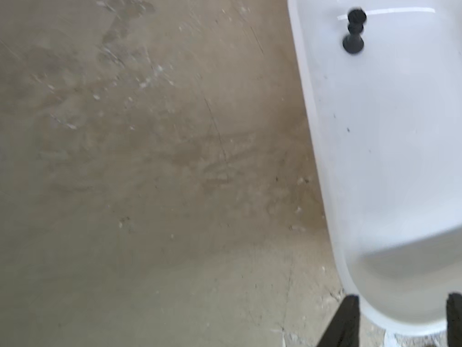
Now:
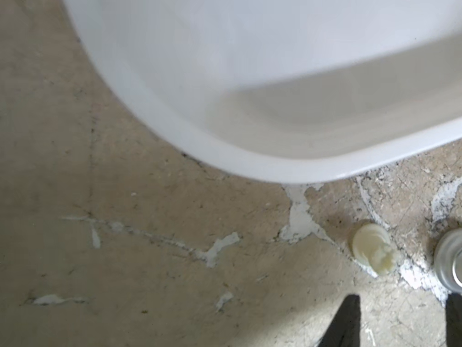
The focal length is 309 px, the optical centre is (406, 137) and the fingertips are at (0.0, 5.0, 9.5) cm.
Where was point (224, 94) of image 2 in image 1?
[356, 257]
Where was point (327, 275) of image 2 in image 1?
out of view
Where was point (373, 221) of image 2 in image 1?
[435, 346]
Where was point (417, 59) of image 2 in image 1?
out of view
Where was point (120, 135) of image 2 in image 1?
[301, 281]
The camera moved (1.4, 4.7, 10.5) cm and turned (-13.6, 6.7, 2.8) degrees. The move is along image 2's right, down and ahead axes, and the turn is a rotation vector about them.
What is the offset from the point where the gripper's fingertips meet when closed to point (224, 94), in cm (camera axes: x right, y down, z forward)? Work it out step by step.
Same point in image 1: (356, 257)
Lens distortion: small
With the camera's turn undone = (356, 257) rotated by (13.6, -6.7, -2.8) degrees = (326, 183)
Shift in x = 326 - 224 = 102 px
Pixels from centre = 326 - 406 = -80 px
Depth = (focal length × move right - pixels from centre × move ahead) / shift = (309 × 1.4 - (-80) × 10.5) / 102 = (432.6 - (-840)) / 102 = 1272.6 / 102 = 12.5 cm
Right of the camera = (x - centre x) × depth / focal length = (224 - 406) × 12.5 / 309 = -7.4 cm
Down from the camera = (y - centre y) × depth / focal length = (94 - 137) × 12.5 / 309 = -1.7 cm
From the fingertips = (right, down, depth) - fingertips = (-7.4, -1.7, 12.5) - (0.0, 5.0, 9.5) = (-7.4, -6.7, 3.0) cm
Would the fingertips close on that exact spot? no
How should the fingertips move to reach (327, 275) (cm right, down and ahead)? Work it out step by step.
Same point in image 1: out of view, so can't triangulate
Depth by eye ≈ 14.0 cm
Right of the camera ≈ -3.6 cm
Down from the camera ≈ 5.9 cm
From the fingertips = (right, down, depth) - fingertips = (-3.6, 5.9, 14.0) - (0.0, 5.0, 9.5) = (-3.6, 0.9, 4.5) cm
Would the fingertips close on that exact spot? no
